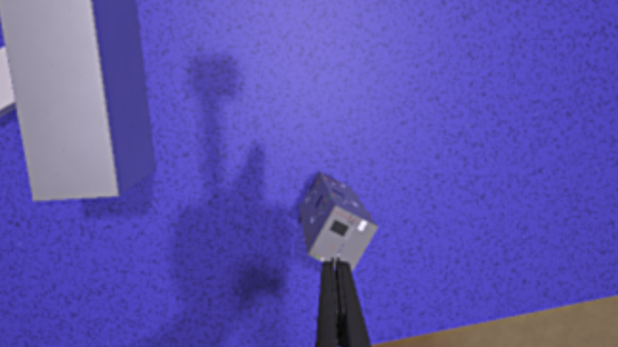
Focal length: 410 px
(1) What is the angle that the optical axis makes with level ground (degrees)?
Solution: 76
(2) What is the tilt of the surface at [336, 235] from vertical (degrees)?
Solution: 90
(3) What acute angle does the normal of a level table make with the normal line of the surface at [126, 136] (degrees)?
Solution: 90
